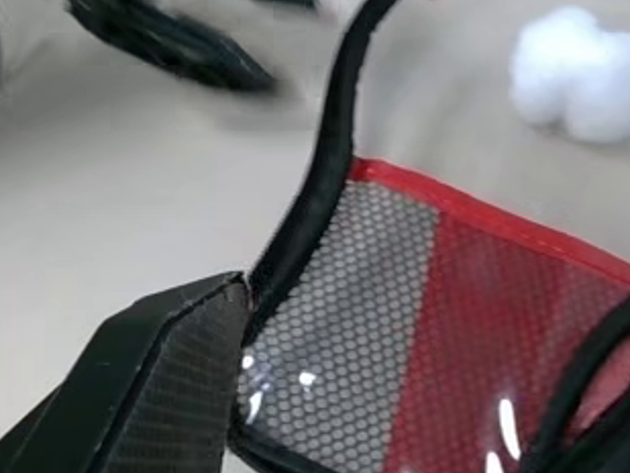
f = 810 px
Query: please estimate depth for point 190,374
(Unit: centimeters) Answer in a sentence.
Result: It's 8.7 cm away.
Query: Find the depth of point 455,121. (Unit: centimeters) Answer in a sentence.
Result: It's 34.6 cm away.
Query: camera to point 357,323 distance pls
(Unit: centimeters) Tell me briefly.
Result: Roughly 28.4 cm.
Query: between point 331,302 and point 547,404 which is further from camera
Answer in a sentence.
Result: That would be point 331,302.
